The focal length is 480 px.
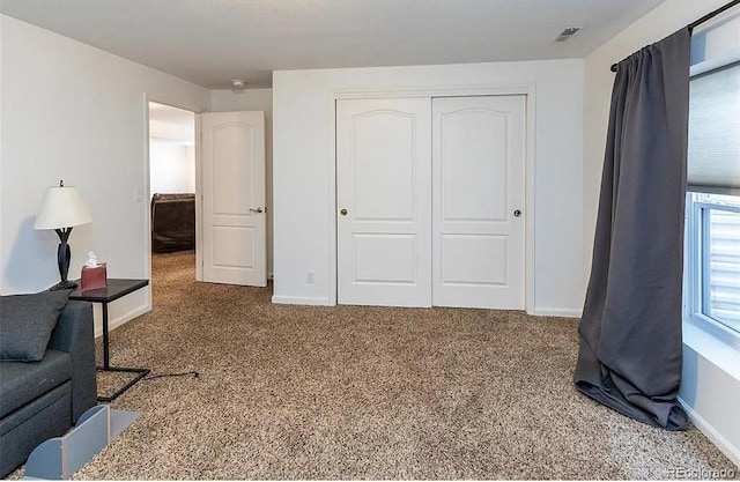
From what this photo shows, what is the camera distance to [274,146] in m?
4.55

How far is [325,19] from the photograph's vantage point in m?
3.02

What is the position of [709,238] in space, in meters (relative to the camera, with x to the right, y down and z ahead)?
(1.81, -0.01, 2.56)

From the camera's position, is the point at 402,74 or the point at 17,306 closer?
the point at 17,306

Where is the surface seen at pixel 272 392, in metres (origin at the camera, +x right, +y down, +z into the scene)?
(-0.55, 0.85, 2.68)

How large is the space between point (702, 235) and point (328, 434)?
2.22m

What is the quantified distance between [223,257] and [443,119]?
2974mm

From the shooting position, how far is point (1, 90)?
9.49 ft

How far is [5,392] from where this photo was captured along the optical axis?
185 centimetres

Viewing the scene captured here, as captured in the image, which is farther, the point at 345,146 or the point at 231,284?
the point at 231,284

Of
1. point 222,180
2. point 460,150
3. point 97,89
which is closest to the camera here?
point 97,89

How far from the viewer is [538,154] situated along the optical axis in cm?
420

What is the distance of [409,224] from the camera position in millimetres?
4535

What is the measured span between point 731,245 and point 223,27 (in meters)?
3.21

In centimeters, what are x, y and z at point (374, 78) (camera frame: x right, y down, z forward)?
(4, -149, 439)

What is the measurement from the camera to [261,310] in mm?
4465

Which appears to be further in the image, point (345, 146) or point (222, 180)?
point (222, 180)

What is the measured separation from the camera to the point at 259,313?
14.3ft

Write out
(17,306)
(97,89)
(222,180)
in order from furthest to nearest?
(222,180) → (97,89) → (17,306)

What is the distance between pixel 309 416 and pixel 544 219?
2.82 m

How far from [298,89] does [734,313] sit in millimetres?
3692

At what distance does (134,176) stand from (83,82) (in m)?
0.89

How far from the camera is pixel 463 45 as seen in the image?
3652 mm
